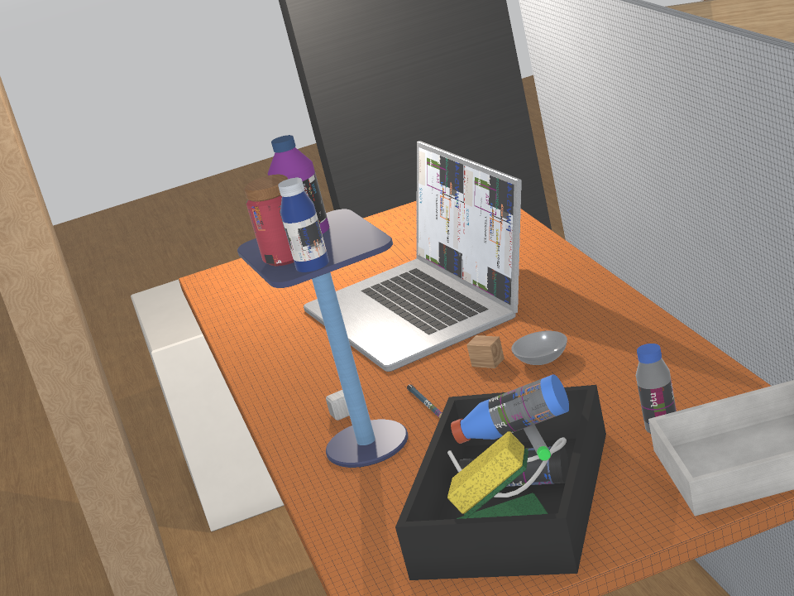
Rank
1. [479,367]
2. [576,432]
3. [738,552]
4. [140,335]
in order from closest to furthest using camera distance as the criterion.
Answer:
[576,432], [479,367], [738,552], [140,335]

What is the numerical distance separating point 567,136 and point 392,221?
386mm

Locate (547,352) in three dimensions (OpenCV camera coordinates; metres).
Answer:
(0.225, 0.081, 2.066)

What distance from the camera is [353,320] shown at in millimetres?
2315

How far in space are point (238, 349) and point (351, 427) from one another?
0.427 m

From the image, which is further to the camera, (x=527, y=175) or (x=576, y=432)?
(x=527, y=175)

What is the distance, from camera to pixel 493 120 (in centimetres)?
304.6

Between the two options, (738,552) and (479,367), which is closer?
(479,367)

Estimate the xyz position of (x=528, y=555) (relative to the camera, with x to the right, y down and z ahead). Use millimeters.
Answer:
(149, 292, 1568)

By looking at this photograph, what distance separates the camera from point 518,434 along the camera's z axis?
6.048 ft

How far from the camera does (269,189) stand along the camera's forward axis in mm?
1730

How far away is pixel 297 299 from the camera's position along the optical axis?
249.0cm

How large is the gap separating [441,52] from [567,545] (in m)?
1.626

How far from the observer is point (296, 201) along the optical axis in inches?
66.94

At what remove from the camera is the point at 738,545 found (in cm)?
258.3

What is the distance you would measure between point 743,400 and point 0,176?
159.2 centimetres

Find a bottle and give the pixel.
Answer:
(653, 383)

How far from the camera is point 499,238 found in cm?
221.4
